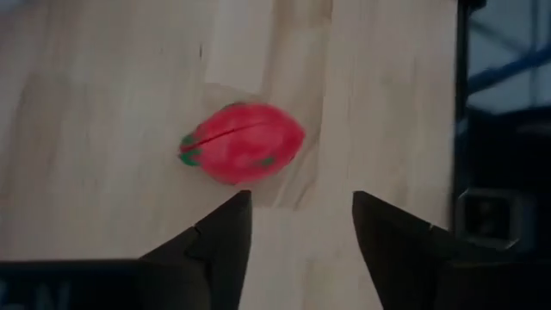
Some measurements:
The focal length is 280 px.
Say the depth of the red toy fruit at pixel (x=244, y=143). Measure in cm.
14.7 cm

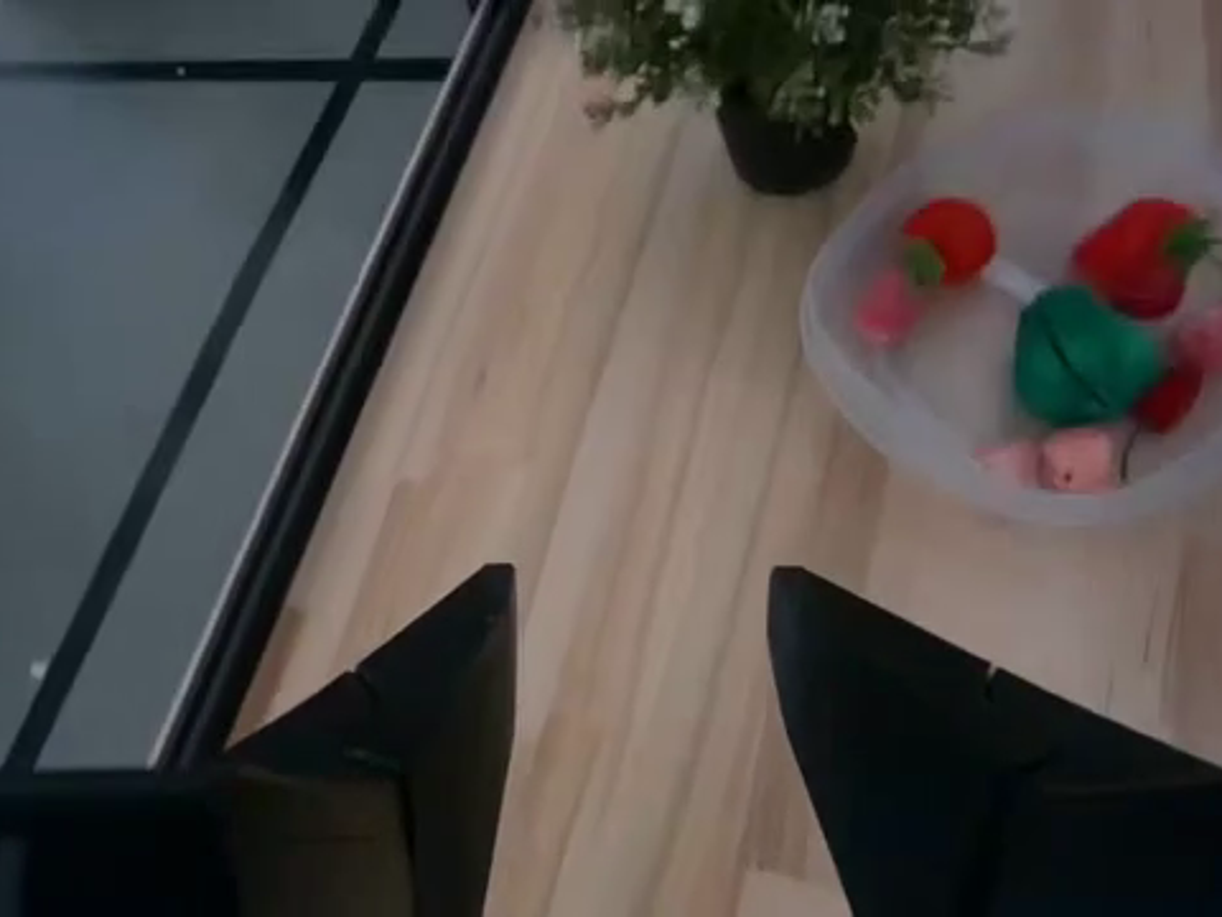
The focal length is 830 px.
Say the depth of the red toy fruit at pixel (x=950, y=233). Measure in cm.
35.8 cm

